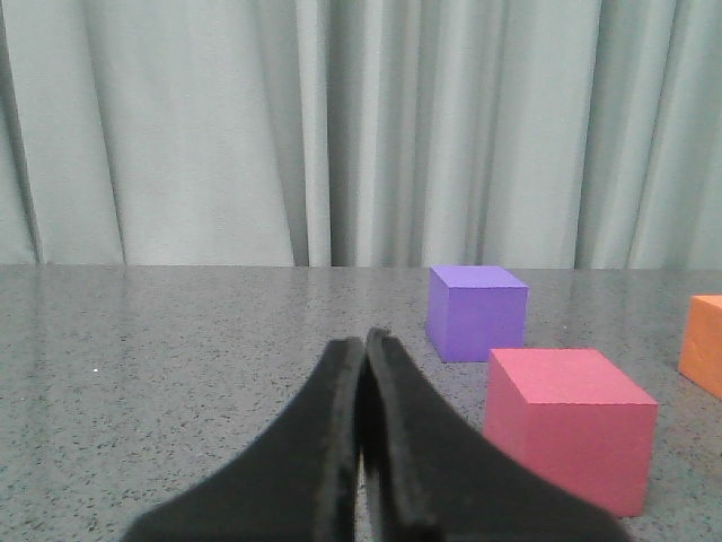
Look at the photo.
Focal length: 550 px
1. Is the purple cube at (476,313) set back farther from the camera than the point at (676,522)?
Yes.
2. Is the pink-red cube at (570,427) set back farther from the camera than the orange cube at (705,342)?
No.
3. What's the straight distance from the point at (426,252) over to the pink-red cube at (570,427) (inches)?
17.9 in.
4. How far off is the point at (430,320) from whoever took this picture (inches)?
18.3 in.
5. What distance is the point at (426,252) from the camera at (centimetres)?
69.5 cm.
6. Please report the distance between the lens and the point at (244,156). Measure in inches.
25.2 in.
